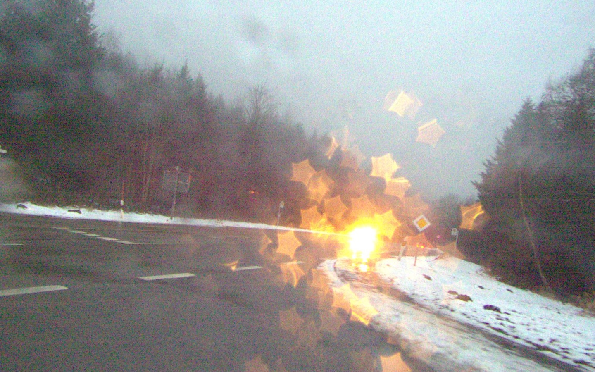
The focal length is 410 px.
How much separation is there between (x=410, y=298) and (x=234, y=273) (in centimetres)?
407

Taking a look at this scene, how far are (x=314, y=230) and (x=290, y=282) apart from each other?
54265 mm

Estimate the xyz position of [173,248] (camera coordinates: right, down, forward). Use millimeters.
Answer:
(-3787, 1829, 12213)

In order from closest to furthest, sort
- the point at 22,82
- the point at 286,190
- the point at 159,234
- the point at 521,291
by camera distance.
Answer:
the point at 159,234
the point at 521,291
the point at 22,82
the point at 286,190

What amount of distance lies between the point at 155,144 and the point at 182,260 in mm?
24962

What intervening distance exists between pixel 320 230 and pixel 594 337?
60.3m

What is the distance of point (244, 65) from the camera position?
1.65 metres

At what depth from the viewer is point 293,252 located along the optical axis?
16.8 metres

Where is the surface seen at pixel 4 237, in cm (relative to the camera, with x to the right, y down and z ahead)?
(-713, 120, 958)

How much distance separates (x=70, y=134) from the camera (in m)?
33.2

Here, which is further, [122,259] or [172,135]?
[172,135]

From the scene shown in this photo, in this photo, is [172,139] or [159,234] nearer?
[159,234]

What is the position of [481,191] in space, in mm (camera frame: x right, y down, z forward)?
(21362, 690, 48388)

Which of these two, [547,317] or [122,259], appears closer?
[122,259]

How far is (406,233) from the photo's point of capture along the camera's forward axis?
719 inches

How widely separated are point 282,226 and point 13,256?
1834 inches

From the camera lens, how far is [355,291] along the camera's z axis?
29.4ft

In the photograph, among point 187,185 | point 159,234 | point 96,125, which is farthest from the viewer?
point 96,125

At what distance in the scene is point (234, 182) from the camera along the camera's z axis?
185 ft

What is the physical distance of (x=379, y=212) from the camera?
730 inches

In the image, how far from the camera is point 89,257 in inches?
335

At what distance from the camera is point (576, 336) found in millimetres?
7683

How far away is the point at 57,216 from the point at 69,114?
750 inches
